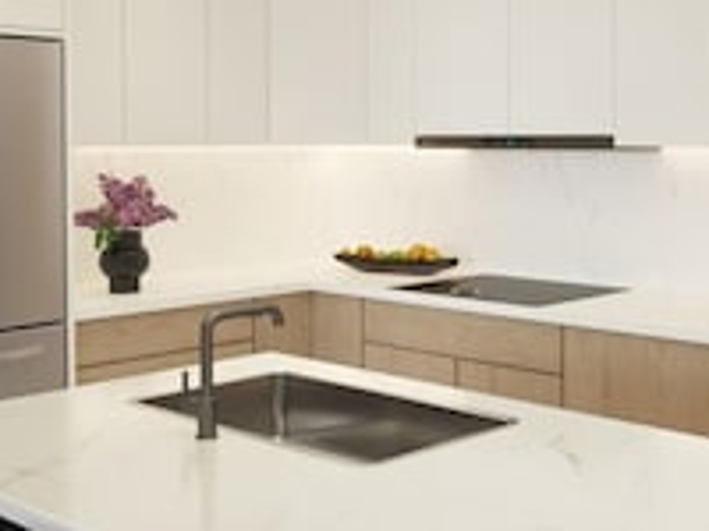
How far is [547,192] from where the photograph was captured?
15.4ft

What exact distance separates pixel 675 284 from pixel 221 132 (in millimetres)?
1869

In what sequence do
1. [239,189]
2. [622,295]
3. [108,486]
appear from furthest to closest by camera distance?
[239,189] > [622,295] > [108,486]

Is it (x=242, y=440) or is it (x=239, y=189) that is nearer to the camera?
(x=242, y=440)

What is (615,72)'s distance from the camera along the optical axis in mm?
4008

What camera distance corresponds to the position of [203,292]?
4437 millimetres

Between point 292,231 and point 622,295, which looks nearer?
point 622,295

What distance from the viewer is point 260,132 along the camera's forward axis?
4877 millimetres

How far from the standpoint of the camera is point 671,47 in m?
3.82

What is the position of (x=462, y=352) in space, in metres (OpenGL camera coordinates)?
(0.39, -0.30, -4.20)

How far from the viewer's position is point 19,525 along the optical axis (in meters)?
2.09

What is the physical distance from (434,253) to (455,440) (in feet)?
8.80

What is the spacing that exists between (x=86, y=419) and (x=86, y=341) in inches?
66.1

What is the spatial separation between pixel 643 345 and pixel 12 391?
1.98m

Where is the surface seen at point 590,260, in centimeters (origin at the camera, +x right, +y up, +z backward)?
(92, 2, -456)

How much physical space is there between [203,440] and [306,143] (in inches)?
111

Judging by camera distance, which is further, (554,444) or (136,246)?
(136,246)

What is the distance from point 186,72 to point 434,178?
118 cm

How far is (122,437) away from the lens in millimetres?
2361

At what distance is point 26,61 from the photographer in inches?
152

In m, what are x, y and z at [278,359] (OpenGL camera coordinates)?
(-0.18, -0.23, -3.08)

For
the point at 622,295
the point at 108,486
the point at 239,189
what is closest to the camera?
the point at 108,486

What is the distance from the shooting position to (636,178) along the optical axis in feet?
14.4
